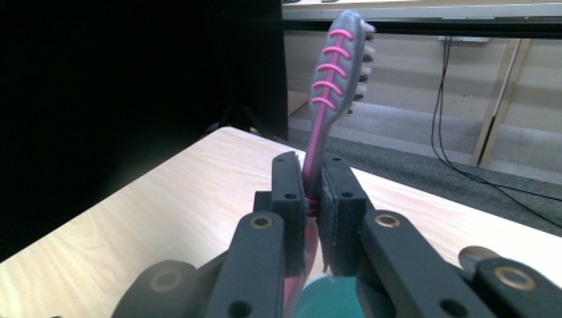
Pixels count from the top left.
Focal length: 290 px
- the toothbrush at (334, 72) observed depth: 0.087m
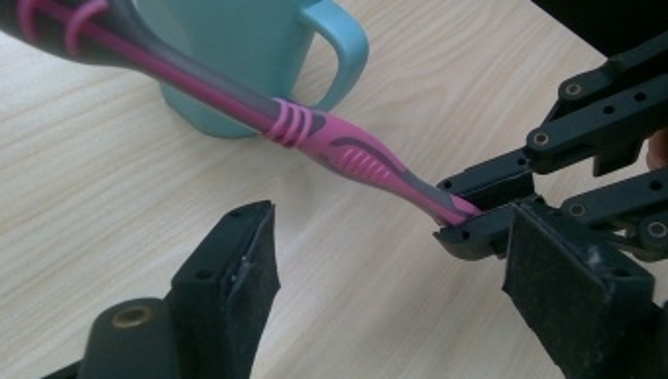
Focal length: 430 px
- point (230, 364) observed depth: 0.074m
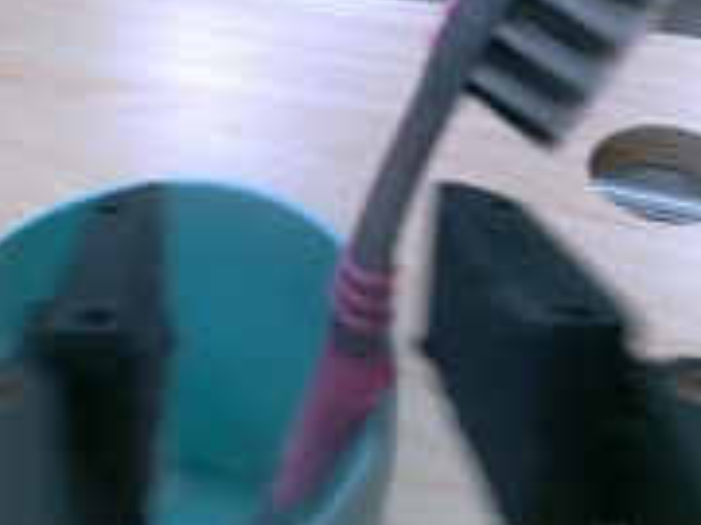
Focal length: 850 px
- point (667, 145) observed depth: 0.325m
